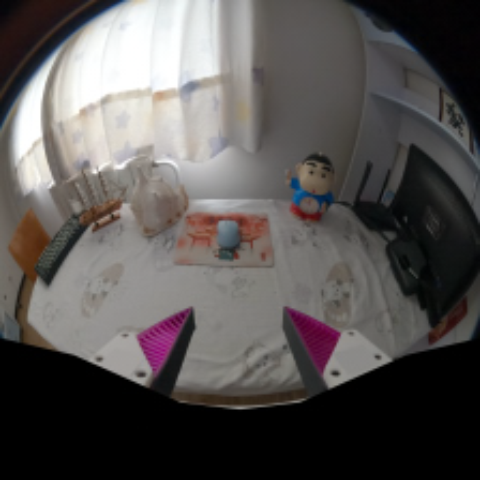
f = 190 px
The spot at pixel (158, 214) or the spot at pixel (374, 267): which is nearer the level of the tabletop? spot at pixel (374, 267)
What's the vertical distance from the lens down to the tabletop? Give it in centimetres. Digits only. 39.0
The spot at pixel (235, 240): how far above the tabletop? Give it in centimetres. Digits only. 1.7
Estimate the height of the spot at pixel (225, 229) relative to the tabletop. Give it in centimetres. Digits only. 3.7
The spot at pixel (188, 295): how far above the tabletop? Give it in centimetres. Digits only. 0.0
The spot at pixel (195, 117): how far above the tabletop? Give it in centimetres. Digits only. 27.7
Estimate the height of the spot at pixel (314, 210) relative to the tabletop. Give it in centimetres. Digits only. 4.6
